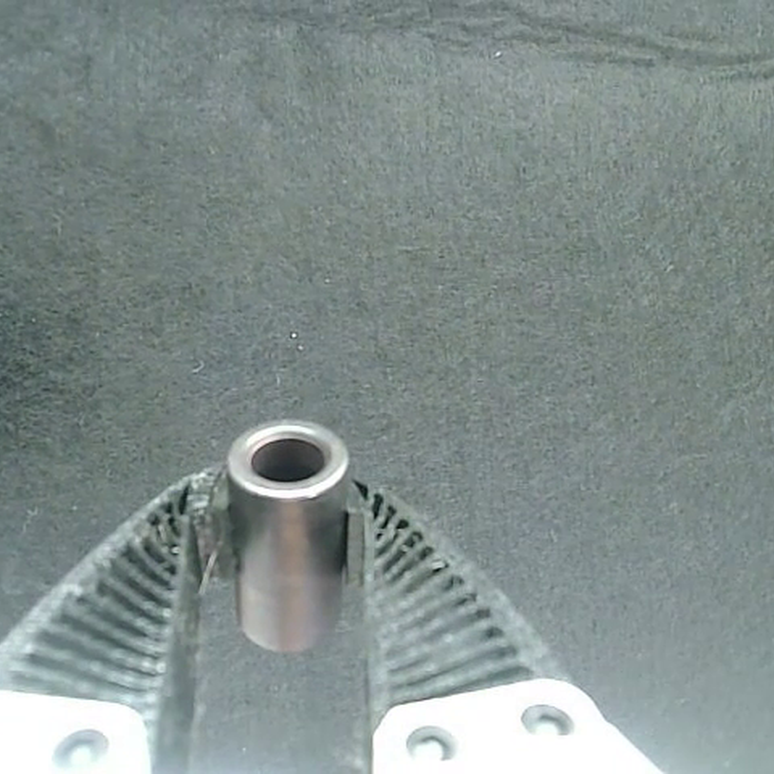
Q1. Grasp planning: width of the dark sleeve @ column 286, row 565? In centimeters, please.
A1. 1.9 cm.

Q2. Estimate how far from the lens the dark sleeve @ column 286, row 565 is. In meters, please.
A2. 0.119 m.

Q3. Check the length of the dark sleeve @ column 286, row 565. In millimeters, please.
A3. 42 mm.

